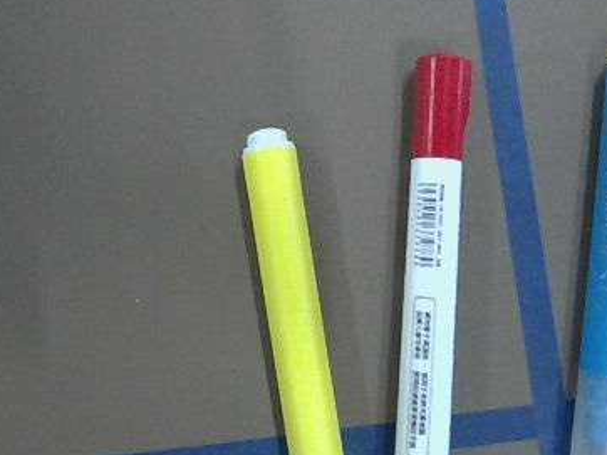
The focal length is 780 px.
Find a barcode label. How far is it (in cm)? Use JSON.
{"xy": [428, 192], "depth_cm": 22.6}
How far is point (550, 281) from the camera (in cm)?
24.0
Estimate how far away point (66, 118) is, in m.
0.24
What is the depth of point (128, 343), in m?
0.23
